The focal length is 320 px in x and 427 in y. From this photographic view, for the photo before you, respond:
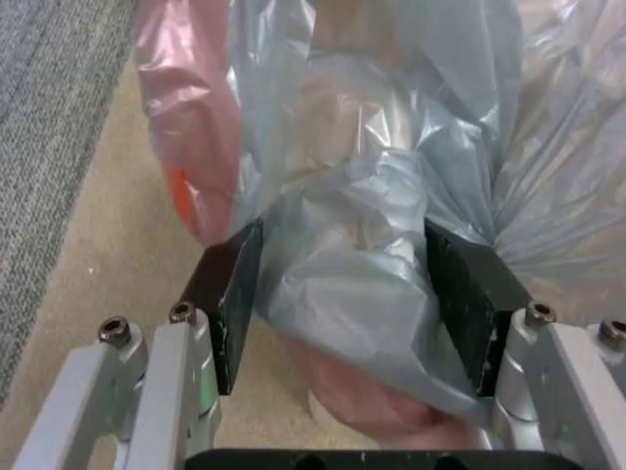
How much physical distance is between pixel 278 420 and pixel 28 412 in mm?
226

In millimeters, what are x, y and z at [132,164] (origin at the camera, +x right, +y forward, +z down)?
(-218, 379, -64)

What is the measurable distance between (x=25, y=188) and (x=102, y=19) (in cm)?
19.7

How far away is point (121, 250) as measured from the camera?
34.7 cm

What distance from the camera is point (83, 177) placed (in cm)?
36.4

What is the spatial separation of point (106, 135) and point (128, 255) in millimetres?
123

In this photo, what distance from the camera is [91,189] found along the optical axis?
0.362 meters

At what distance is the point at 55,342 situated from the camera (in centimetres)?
30.7

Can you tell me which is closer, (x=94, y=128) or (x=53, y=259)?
(x=53, y=259)

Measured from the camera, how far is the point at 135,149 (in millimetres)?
385

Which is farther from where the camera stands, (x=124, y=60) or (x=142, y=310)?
(x=124, y=60)

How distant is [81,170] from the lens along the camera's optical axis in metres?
0.366

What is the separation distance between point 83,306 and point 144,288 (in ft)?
0.191

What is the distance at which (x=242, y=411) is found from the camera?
0.319 meters

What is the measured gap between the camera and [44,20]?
40.8 centimetres

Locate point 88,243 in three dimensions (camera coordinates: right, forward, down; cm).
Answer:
(-24.6, 34.4, 0.6)

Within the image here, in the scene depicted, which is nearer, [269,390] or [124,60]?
[269,390]

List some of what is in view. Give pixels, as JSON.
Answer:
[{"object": "bag", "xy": [353, 260]}]
